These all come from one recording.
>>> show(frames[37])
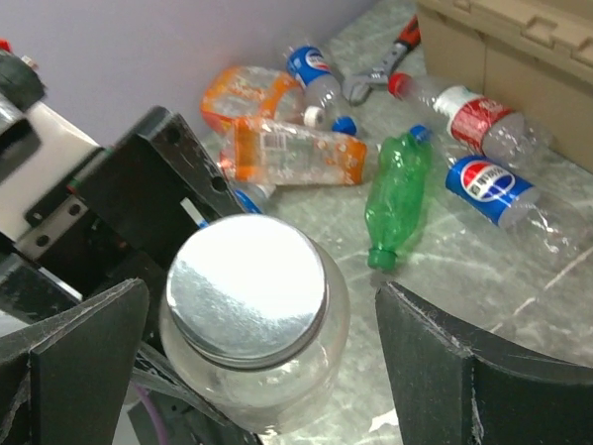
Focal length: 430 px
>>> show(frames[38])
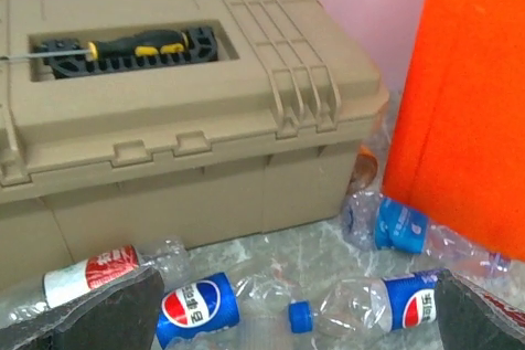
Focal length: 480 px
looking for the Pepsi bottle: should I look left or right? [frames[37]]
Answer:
right
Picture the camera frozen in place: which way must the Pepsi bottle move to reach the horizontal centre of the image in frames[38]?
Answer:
left
